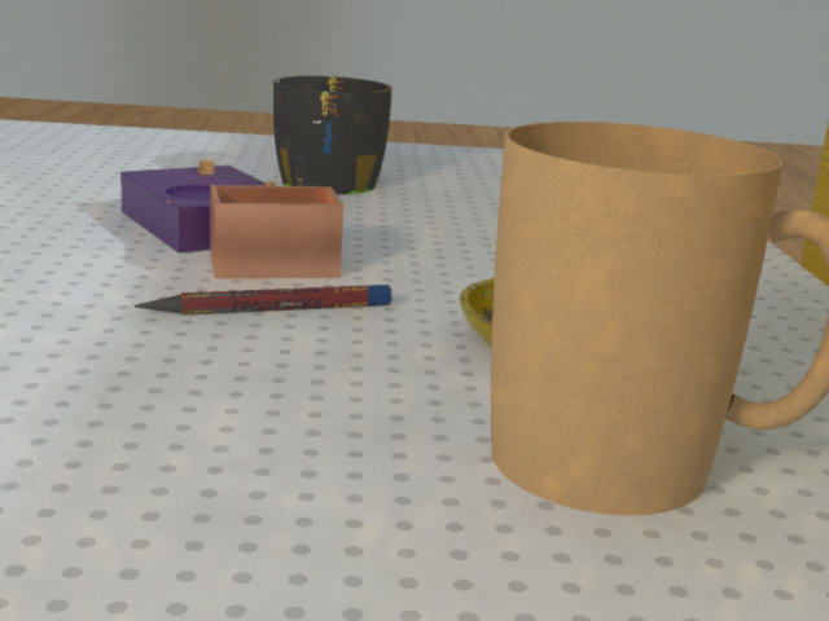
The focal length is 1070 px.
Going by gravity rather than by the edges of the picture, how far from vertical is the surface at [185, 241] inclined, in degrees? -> Around 0°.
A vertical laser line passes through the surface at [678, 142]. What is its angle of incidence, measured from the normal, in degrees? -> Around 90°.
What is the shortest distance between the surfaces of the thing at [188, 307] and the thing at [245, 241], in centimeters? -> Around 4.4 cm.
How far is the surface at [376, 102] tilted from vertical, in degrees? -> Around 0°.
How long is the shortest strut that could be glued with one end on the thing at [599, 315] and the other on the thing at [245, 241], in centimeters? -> Around 19.8 cm.
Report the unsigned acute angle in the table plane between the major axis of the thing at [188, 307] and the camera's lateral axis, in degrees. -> Around 19°.
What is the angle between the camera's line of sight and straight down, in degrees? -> Around 71°.
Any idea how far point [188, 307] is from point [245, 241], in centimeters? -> Around 7.5 cm.
